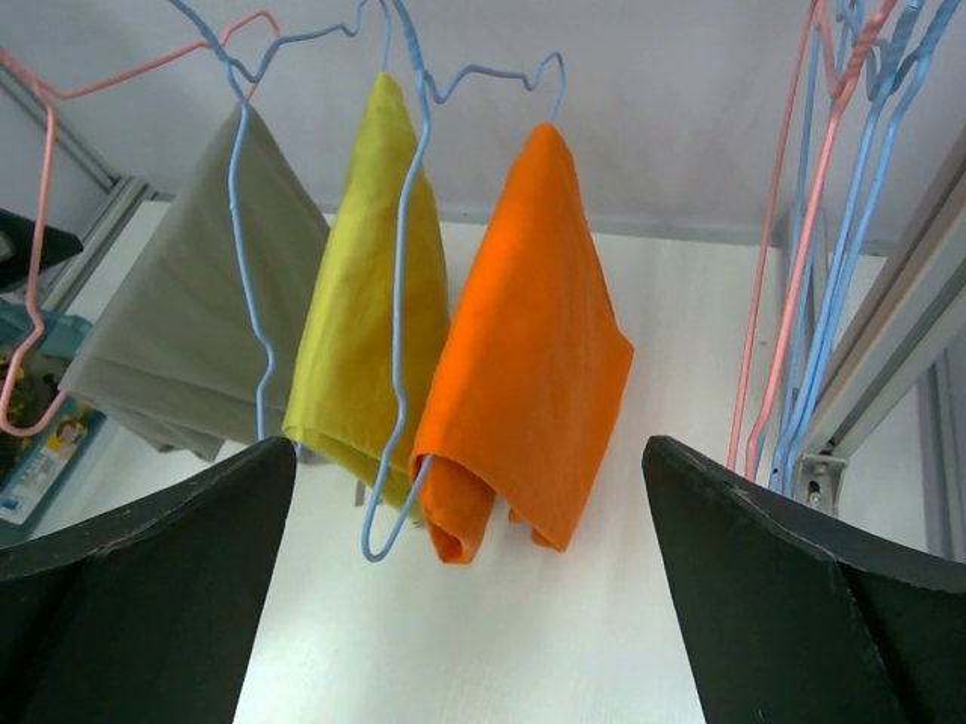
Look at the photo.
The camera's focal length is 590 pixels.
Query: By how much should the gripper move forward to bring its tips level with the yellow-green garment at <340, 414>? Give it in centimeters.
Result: about 14.6 cm
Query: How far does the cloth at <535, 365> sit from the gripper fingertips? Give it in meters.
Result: about 0.247 m
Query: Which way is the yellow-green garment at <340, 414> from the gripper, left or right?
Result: left
